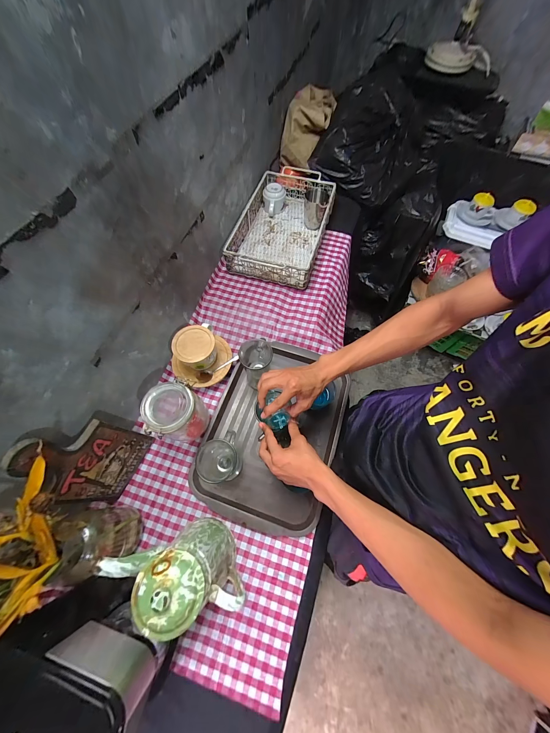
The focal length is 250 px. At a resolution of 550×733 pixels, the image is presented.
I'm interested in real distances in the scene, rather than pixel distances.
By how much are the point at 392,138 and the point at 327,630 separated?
184.3 centimetres

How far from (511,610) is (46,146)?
2.199 feet

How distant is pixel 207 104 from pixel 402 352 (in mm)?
611

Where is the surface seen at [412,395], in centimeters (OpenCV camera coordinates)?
(23.1, 4.9, 41.4)

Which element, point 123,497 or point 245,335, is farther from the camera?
point 245,335

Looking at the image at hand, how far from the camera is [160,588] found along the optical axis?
32.1cm

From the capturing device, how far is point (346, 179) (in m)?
0.827

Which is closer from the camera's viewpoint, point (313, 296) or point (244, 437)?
point (244, 437)

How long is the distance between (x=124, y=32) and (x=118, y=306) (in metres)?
0.353

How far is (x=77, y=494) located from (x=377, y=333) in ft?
1.946

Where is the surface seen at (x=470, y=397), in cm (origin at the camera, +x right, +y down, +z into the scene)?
(21.8, 3.4, 27.4)

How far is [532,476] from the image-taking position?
216mm

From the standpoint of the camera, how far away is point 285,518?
0.529 metres

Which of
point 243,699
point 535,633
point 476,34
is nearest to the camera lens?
point 535,633

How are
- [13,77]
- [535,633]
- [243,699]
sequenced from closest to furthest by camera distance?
[535,633] < [13,77] < [243,699]

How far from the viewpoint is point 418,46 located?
1086 millimetres

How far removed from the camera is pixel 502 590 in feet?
0.798

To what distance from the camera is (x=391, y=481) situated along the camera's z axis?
0.343 m

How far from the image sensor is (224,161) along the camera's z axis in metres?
0.603

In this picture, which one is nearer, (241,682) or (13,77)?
(13,77)

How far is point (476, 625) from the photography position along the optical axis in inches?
9.04

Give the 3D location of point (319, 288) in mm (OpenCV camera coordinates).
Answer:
(133, -232, 734)

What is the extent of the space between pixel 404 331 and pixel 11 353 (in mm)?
551
